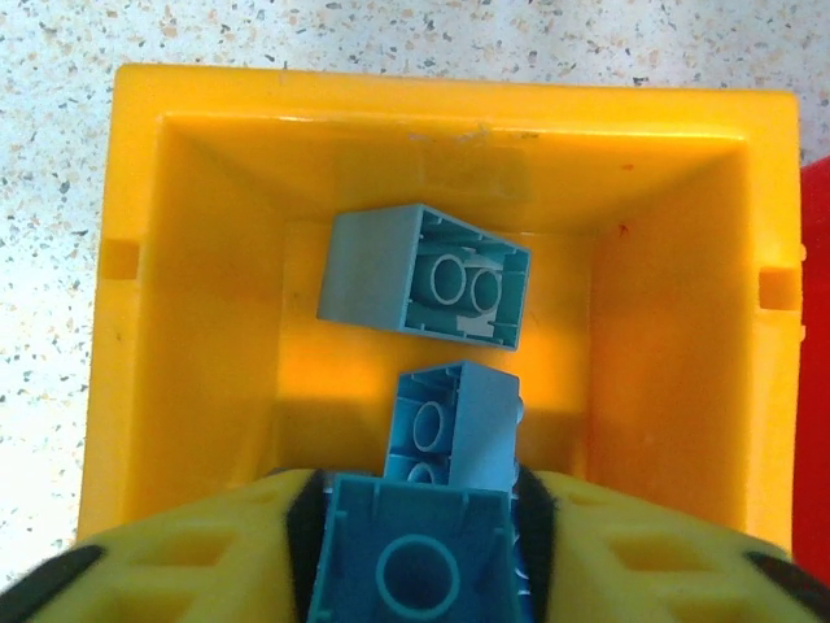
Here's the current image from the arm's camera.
Left or right: where is the yellow bin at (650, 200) relative to the jaws? right
Compute the x-y correction (tool frame, no approach) needed to point the gripper at the blue lego at (410, 269). I need it in centimeters. A rough figure will do. left 0; up 3
i need the depth for the yellow bin
I need it in centimeters. A rough figure will do. Just the number. 12
After a 7 centimetres push forward along its pointing axis, is the end effector still shy of the blue lego at (410, 269)? Answer yes or no. No.
Report the depth value at the small blue brick at (413, 552). I need it in centimeters. A rough figure will do. Just the number. 8
